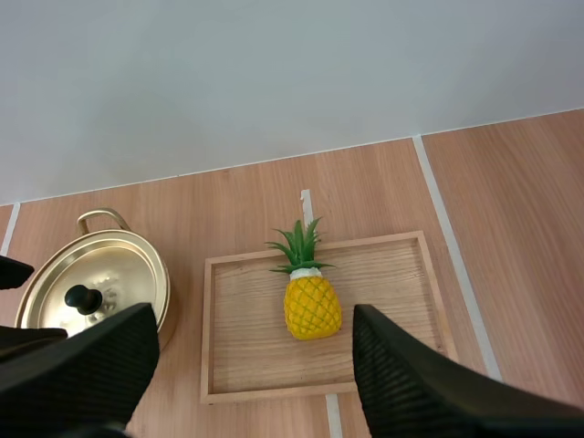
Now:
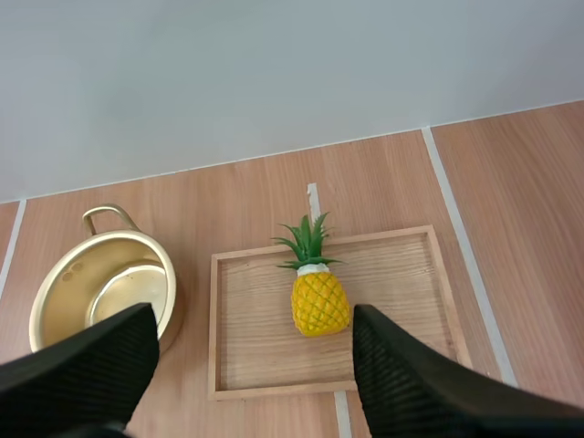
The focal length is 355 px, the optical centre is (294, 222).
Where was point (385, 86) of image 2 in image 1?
[377, 95]
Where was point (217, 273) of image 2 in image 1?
[211, 277]
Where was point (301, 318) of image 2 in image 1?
[293, 321]
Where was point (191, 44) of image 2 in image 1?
[188, 52]
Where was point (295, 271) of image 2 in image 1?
[288, 275]
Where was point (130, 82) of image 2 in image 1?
[127, 88]
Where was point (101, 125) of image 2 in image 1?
[98, 130]
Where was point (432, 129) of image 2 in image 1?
[423, 137]
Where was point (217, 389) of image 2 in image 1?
[210, 392]
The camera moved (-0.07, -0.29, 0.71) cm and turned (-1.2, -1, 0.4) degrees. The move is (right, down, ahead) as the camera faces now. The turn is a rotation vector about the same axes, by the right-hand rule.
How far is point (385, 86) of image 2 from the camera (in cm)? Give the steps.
In image 1: (377, 95)
Lens distortion: small
Corrected for the turn = (377, 95) rotated by (1.2, 1, -0.4) degrees = (383, 85)
Disparity in x = 383 - 385 = -2 px, too small to triangulate
Estimated depth: about 39.8 cm
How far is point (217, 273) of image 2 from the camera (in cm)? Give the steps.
In image 1: (211, 277)
Lens distortion: small
Corrected for the turn = (211, 277) rotated by (1.2, 1, -0.4) degrees = (218, 270)
Disparity in y = 270 - 273 = -3 px, too small to triangulate
Estimated depth: about 41.5 cm
